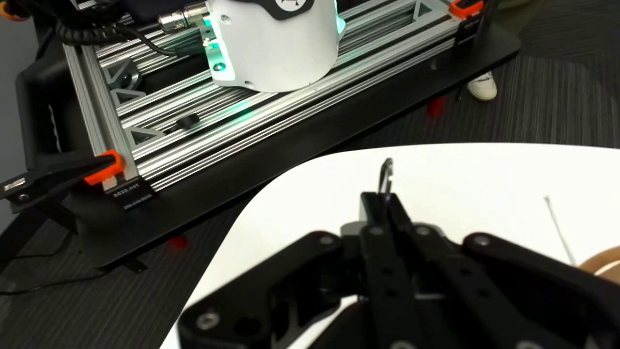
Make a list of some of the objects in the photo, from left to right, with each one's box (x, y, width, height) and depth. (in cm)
- orange clamp: [84, 150, 40, 36], 36.5 cm
- white shoe: [467, 72, 30, 29], 129.9 cm

